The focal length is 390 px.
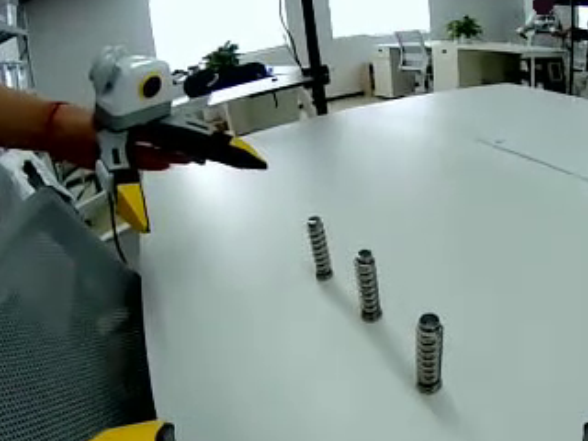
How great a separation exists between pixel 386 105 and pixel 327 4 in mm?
4385

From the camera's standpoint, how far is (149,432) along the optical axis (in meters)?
0.098

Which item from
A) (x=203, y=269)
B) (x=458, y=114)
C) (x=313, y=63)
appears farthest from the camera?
(x=313, y=63)

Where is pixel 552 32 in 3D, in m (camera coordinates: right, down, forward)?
(2.664, -2.170, 3.195)

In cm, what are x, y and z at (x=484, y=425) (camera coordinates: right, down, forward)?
(10.6, 12.0, 18.3)

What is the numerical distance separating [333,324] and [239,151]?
0.220 meters

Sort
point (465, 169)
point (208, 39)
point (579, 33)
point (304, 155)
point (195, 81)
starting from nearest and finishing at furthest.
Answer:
point (465, 169), point (304, 155), point (195, 81), point (579, 33), point (208, 39)

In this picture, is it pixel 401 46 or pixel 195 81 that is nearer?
pixel 195 81

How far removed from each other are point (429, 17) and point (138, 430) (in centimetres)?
605.4

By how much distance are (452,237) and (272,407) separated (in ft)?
0.802

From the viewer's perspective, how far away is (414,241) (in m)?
0.374

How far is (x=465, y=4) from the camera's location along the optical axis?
496.3cm

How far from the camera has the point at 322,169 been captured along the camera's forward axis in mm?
610

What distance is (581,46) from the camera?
3350mm

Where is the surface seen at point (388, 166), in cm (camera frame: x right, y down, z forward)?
(14.2, -8.4, 57.5)

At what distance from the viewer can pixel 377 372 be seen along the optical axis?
0.794ft

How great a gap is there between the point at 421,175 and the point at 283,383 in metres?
0.372

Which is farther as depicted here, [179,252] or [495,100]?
[495,100]

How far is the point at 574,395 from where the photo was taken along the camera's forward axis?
0.578 ft

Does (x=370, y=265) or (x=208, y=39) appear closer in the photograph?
(x=370, y=265)

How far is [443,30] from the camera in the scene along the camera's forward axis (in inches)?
199.35

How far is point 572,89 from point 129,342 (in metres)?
4.413

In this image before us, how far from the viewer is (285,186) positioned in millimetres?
575
